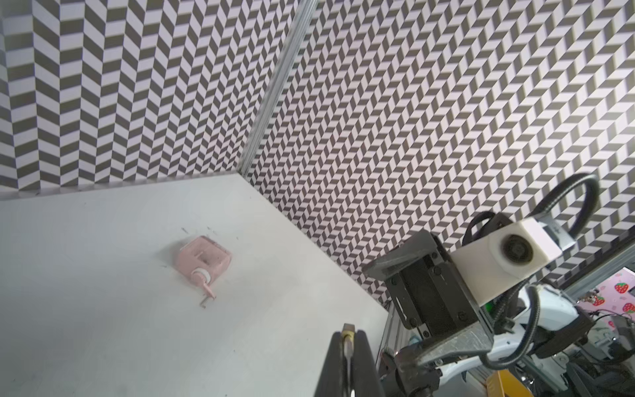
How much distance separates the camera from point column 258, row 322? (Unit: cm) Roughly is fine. 46 centimetres
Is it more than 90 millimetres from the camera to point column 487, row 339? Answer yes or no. Yes
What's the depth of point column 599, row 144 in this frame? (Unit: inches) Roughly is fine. 20 inches
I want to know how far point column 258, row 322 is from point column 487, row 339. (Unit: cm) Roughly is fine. 42 centimetres
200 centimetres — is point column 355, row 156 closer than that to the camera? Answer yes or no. Yes
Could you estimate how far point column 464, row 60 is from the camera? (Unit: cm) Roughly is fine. 56 centimetres
